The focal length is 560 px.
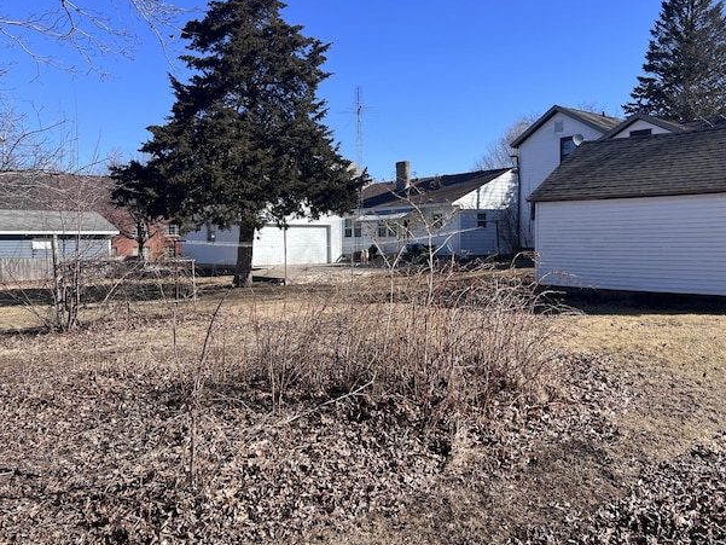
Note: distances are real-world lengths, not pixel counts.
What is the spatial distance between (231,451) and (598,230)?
13.3 meters

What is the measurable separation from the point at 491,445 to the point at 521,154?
2587 cm

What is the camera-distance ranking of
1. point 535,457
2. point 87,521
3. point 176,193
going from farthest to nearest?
point 176,193 → point 535,457 → point 87,521

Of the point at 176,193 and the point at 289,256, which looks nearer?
the point at 176,193

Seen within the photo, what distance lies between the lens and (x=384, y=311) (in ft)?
19.2

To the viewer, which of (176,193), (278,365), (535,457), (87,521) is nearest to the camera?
(87,521)

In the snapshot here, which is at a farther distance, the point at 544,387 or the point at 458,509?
the point at 544,387

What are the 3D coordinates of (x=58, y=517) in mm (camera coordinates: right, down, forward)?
(-1874, 1509, 3504)

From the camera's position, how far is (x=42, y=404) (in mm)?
5897

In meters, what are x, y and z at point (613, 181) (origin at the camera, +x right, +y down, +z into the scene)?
(6.73, -2.44, 15.08)

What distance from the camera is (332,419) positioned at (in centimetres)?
514

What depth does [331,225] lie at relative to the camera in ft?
106

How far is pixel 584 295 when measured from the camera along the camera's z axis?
1560 cm

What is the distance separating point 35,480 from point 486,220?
2915 cm

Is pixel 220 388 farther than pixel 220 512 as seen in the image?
Yes

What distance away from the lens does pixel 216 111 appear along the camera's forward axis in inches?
694

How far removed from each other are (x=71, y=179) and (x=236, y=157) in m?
10.4

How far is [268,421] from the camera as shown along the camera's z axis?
4.93 meters

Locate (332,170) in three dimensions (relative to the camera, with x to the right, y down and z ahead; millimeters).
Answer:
(-1047, -3516, 19509)

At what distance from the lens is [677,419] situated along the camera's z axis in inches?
217

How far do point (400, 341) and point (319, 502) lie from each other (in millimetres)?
2083

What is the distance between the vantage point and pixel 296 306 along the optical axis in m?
8.84

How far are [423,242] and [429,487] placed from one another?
1064 inches
